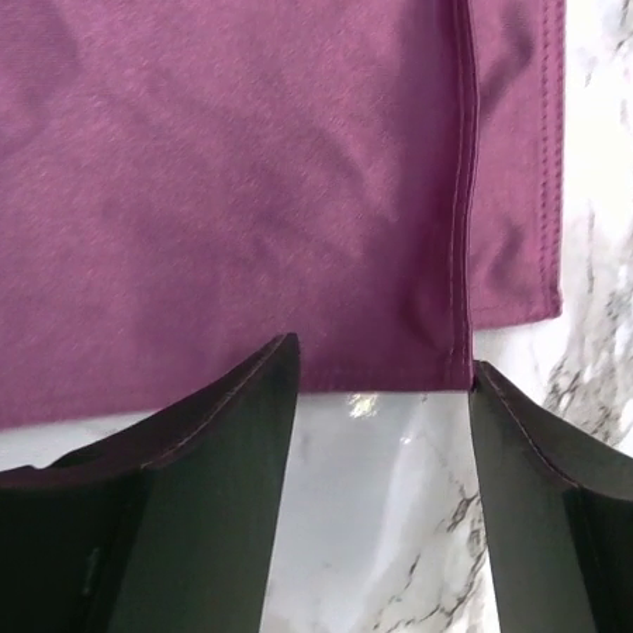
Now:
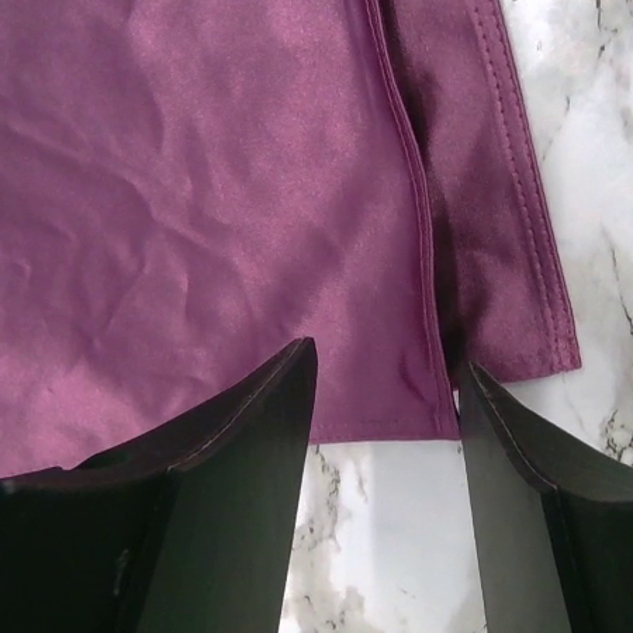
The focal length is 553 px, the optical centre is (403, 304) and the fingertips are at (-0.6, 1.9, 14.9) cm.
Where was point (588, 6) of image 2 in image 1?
[618, 5]
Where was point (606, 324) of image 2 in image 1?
[574, 281]
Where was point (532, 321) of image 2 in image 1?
[527, 270]
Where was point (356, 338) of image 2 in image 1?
[362, 267]
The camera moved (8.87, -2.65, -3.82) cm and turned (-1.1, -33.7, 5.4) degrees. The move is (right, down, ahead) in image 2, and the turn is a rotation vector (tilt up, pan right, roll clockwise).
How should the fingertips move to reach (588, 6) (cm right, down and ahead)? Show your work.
Match in image 1: (618, 5)
Lens distortion: small
With the camera's turn undone = (618, 5) rotated by (1.1, 33.7, -5.4) degrees = (1137, -244)
Disparity in x = 1137 - 588 = 549 px
Pixels from centre = 1137 - 403 = 734 px
Depth = (focal length * move right - pixels from centre * move ahead) / disparity = (553 * 8.87 - 734 * (-3.82)) / 549 = (4905.11 - (-2803.88)) / 549 = 7708.99 / 549 = 14.0 cm
Right of the camera ~ 4.8 cm
Down from the camera ~ -7.7 cm
From the fingertips = (right, down, depth) - fingertips = (4.8, -7.7, 14.0) - (-0.6, 1.9, 14.9) = (5.4, -9.6, -0.9) cm
Between the fingers? no
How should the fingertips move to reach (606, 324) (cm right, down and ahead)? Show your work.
Match in image 1: (574, 281)
Lens distortion: small
With the camera's turn undone = (574, 281) rotated by (1.1, 33.7, -5.4) degrees = (1077, 210)
Disparity in x = 1077 - 606 = 471 px
Pixels from centre = 1077 - 403 = 674 px
Depth = (focal length * move right - pixels from centre * move ahead) / disparity = (553 * 8.87 - 674 * (-3.82)) / 471 = (4905.11 - (-2574.68)) / 471 = 7479.79 / 471 = 15.9 cm
Right of the camera = (x - centre x) * depth / focal length = (606 - 403) * 15.9 / 553 = 5.8 cm
Down from the camera = (y - centre y) * depth / focal length = (324 - 304) * 15.9 / 553 = 0.6 cm
From the fingertips = (right, down, depth) - fingertips = (5.8, 0.6, 15.9) - (-0.6, 1.9, 14.9) = (6.4, -1.3, 1.0) cm
Between the fingers? no
